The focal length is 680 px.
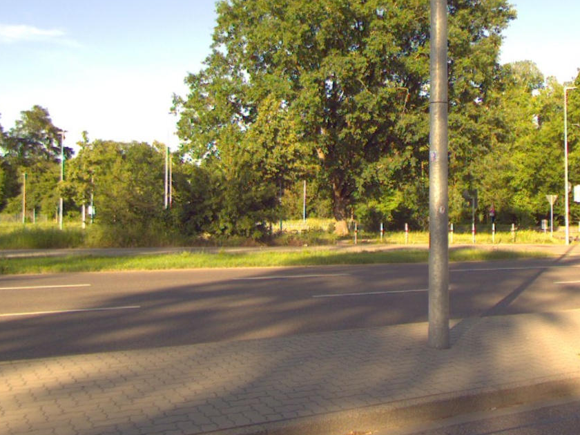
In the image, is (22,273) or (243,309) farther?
(22,273)

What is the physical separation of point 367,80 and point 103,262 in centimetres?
2908

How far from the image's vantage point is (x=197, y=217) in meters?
27.7

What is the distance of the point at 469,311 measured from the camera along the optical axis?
8.19 metres

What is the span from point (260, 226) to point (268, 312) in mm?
19704

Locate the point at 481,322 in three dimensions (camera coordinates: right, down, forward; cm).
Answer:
(211, 111, 744)

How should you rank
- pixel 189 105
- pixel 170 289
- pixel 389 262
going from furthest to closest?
1. pixel 189 105
2. pixel 389 262
3. pixel 170 289

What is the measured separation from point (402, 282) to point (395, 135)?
33.0 metres

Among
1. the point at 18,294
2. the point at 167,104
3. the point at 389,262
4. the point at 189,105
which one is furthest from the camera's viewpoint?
the point at 167,104

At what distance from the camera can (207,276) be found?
1349cm

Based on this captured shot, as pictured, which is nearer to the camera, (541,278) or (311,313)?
(311,313)

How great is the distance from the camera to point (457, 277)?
13.7 metres

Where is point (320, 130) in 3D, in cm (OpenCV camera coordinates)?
(178, -489, 3975)

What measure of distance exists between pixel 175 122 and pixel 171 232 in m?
18.0

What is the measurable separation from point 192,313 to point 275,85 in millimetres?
30122

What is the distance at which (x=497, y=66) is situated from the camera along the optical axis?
1666 inches

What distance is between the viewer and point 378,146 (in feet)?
151

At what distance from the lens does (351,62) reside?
37.5 m

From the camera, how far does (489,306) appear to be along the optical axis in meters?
9.45

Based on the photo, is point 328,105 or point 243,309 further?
point 328,105

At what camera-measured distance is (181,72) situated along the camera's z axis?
46.6 meters

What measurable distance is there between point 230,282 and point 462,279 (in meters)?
4.55

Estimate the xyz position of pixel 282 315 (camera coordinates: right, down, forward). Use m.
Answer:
(-0.08, 1.19, 8.62)
